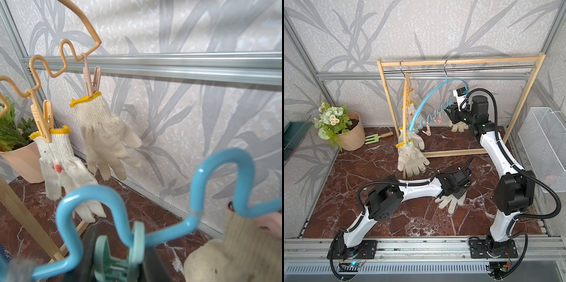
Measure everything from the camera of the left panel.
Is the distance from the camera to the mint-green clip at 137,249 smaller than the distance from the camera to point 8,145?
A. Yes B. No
A.
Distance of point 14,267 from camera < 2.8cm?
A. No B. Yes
A.
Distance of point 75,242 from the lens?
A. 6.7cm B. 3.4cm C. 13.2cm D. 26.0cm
A.
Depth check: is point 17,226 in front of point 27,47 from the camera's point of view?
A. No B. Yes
B.
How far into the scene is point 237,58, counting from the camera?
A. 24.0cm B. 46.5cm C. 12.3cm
A.
